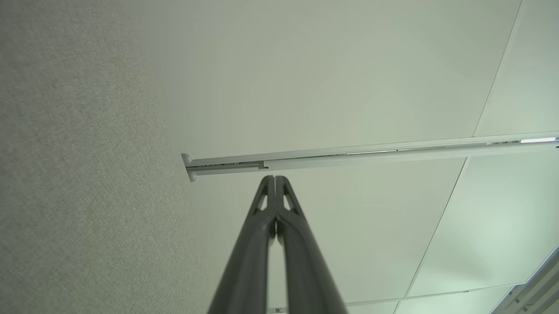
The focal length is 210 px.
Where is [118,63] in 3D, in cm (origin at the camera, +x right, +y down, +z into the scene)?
(-18.2, -11.8, 23.3)

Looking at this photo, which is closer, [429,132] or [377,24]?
[377,24]

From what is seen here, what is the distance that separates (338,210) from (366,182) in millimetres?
165

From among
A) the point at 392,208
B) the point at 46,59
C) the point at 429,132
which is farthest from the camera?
the point at 392,208

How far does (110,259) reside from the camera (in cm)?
18.9

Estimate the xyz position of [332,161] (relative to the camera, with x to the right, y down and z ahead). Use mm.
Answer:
(198, -23, 799)

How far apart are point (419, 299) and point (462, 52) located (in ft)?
4.55

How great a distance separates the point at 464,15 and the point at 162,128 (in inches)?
34.08

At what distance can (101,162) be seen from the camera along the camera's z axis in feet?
0.63

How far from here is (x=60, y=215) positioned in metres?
0.15

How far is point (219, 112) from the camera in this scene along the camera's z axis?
0.69m

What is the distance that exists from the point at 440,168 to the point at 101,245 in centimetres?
106.2

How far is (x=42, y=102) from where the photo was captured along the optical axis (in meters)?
0.14

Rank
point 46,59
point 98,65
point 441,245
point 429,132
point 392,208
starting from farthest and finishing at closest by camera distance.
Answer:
1. point 441,245
2. point 392,208
3. point 429,132
4. point 98,65
5. point 46,59

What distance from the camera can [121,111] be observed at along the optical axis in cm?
23.0

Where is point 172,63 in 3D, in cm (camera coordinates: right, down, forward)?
(-30.8, -30.2, 60.6)

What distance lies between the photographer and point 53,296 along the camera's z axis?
0.441ft

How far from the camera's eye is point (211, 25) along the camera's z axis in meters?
0.57

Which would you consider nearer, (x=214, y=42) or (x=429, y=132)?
(x=214, y=42)

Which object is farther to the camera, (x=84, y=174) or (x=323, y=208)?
(x=323, y=208)

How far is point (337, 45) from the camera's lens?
0.61 meters

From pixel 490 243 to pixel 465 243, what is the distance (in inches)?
5.71

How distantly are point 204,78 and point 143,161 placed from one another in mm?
459
